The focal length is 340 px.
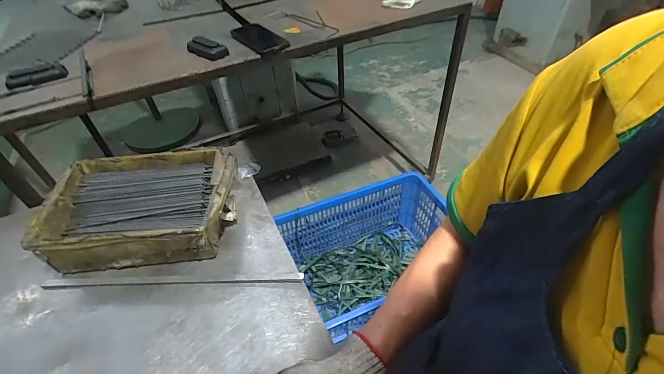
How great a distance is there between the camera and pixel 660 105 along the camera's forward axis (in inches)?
6.97

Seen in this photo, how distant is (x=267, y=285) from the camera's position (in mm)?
472

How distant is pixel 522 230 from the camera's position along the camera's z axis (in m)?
0.238

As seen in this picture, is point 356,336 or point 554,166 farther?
point 356,336

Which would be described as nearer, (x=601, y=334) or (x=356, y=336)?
(x=601, y=334)

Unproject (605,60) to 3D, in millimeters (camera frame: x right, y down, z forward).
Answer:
(176, -82, 219)

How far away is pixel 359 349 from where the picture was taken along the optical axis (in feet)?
1.075

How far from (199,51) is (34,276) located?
1.875 feet

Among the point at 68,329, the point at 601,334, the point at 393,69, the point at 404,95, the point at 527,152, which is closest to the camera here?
the point at 601,334

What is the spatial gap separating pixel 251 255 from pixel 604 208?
43.1 cm

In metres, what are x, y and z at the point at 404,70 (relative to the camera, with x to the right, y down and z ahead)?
(0.523, -0.844, 2.459)

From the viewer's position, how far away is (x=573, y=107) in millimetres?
235

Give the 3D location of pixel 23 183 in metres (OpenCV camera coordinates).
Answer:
(-0.656, -0.008, 0.724)

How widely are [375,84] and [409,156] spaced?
80.0 centimetres

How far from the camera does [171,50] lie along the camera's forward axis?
775 millimetres

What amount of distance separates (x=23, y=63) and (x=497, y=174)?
3.611 feet

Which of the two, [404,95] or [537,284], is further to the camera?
[404,95]

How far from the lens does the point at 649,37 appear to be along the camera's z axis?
0.200 m

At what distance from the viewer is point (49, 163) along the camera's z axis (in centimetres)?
202.7

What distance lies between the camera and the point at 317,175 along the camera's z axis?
5.453 feet

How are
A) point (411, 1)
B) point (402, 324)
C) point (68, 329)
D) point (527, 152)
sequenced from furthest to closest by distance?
point (411, 1) → point (68, 329) → point (402, 324) → point (527, 152)

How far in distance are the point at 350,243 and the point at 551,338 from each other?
112.1cm

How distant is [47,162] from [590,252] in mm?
2598
